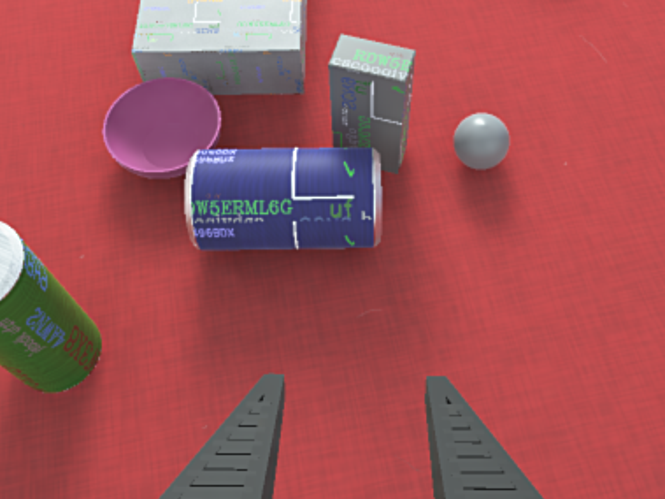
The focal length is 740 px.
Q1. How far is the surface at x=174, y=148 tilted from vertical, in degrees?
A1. roughly 90°

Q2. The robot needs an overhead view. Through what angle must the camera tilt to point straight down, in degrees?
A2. roughly 26°

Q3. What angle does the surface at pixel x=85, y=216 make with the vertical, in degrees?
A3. roughly 90°

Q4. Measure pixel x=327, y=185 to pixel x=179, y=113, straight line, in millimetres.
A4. roughly 162 mm

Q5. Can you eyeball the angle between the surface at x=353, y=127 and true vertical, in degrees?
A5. roughly 0°

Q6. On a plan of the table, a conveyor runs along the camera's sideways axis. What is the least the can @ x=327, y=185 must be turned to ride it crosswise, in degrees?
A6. roughly 86°

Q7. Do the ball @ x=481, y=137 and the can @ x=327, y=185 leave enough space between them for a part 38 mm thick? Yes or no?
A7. yes

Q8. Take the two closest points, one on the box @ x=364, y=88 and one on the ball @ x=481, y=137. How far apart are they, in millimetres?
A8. roughly 33 mm

